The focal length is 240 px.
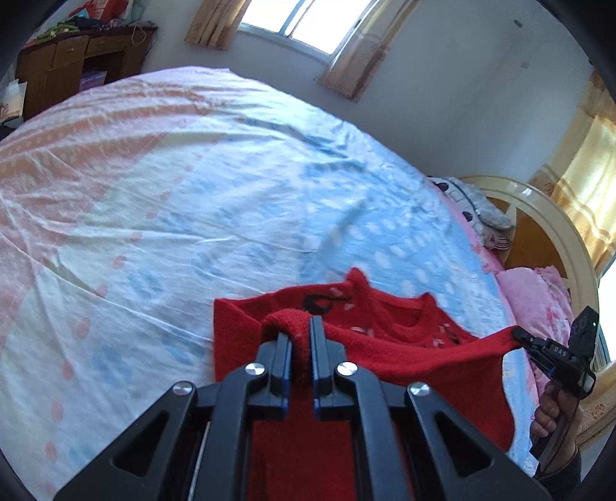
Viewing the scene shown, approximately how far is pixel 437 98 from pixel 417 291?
2206mm

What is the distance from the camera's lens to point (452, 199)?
3.764 ft

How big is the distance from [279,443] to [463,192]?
1525 millimetres

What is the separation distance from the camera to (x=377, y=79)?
56.33 inches

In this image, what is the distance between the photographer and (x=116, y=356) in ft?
0.355

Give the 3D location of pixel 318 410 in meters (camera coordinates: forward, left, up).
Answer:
(0.064, -0.006, -0.047)

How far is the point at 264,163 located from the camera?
0.339 m

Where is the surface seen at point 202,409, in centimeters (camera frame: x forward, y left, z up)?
(6.1, 3.2, -4.8)

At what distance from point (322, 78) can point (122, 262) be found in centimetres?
195.1

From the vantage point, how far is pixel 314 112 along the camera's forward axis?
2.868ft

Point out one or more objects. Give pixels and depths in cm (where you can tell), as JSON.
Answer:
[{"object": "wooden desk", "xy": [77, 50]}, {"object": "bed sheet", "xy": [193, 193], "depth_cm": 23.3}, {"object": "red sweater", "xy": [404, 347]}]

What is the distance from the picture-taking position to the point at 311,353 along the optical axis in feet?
0.279

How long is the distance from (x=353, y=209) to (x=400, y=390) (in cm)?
34.0

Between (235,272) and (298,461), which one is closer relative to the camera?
(298,461)

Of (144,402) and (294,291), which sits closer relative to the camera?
(144,402)

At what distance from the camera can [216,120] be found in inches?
14.72

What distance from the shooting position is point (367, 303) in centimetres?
23.7

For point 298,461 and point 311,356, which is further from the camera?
point 298,461
